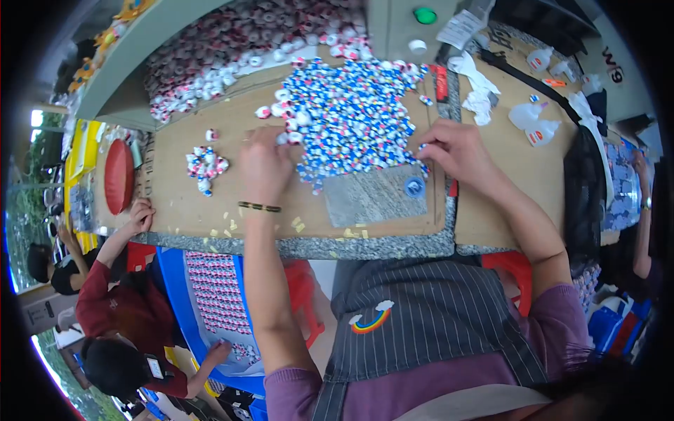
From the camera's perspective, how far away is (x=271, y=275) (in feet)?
0.929

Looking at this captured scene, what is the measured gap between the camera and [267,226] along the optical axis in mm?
280

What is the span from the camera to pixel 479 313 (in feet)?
0.615

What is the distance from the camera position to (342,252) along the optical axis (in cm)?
35.5

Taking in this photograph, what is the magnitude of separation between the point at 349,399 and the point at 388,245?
0.240 metres

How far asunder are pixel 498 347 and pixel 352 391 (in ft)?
0.520

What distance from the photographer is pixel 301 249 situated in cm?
36.7

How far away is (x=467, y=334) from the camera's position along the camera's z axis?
0.170 meters

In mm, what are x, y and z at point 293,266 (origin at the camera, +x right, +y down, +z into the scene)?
(-226, 278, 1038)

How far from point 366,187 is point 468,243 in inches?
7.83

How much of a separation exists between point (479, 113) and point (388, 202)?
9.07 inches

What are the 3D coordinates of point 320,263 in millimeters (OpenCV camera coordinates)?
(-45, 130, 522)

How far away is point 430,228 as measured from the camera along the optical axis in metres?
0.323

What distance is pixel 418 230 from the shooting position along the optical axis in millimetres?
325

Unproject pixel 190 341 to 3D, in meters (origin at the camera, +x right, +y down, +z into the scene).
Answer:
(-0.625, 0.547, 0.621)

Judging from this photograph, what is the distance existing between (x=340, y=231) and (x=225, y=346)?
0.836m

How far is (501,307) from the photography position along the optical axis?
18.1 cm

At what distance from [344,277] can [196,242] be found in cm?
34.3
